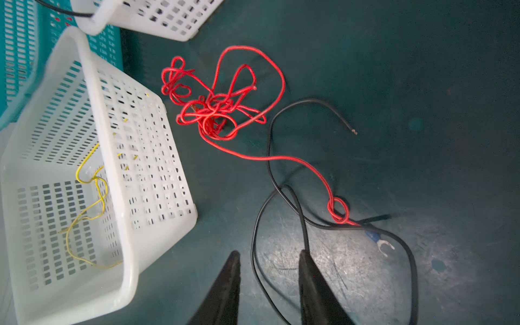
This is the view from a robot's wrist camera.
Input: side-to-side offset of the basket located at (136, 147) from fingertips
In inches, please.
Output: 5 in left
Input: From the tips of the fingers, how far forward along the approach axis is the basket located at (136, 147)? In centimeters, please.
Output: 11 cm
